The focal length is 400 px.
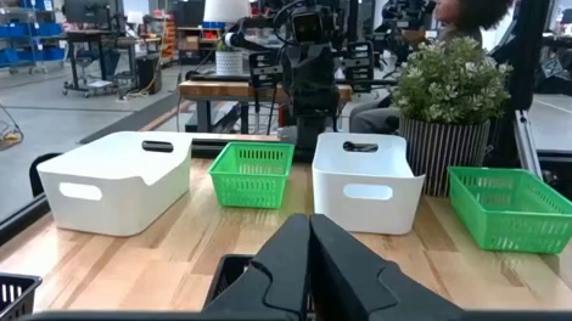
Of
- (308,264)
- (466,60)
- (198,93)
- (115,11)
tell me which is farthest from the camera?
(115,11)

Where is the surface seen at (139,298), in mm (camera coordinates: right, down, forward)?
(-142, 133, 375)

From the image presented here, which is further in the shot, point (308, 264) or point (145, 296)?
point (145, 296)

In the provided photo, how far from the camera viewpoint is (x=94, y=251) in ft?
1.476

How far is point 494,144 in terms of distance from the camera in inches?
28.50

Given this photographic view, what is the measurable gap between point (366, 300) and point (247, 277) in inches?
0.80

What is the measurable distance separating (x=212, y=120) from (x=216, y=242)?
1.583m

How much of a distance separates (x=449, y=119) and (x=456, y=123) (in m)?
0.023

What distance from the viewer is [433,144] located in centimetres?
58.6

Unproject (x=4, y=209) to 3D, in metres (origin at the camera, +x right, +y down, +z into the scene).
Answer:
(-1.705, 0.298, 2.324)

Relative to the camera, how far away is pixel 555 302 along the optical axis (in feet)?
1.252

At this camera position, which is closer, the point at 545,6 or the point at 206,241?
the point at 206,241

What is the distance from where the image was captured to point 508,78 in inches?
26.80

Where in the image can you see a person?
(470, 10)

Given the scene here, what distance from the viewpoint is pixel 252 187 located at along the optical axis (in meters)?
0.559

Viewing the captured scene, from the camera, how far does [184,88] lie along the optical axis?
69.40 inches

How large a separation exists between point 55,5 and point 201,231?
536.8 centimetres

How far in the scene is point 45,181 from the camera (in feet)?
1.549
